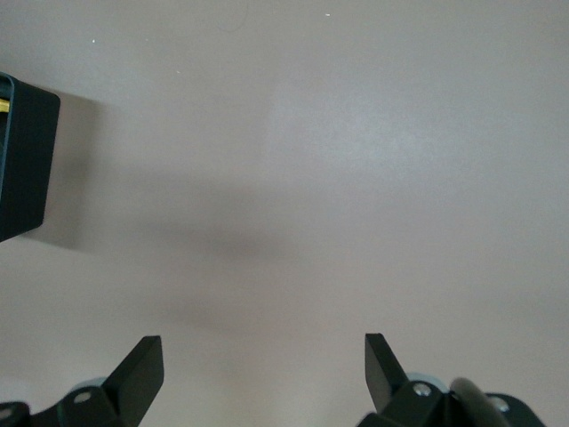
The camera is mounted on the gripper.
<question>How much distance separates the camera from the spot at (245,272)? I need it in millimetres. Leave out the unit.</question>
<answer>571</answer>
<question>Depth estimate for the spot at (381,380), please. I need it in millimetres. Leave out the unit.</question>
<answer>122</answer>
<question>Tell me which of the spot at (205,404) and the spot at (303,105) is more distant from the lens.</question>
<answer>spot at (205,404)</answer>
<question>Along the viewing direction, how far away is the spot at (352,335)? I need it in millimetres. Leave out the unit.</question>
<answer>579</answer>
<question>Less than 400 mm from the camera: is that where the spot at (300,259) is? Answer yes or no.</question>
<answer>No</answer>
<question>Depth reading at the spot at (450,395)? I need it in millimetres. Leave out the unit.</question>
<answer>112</answer>
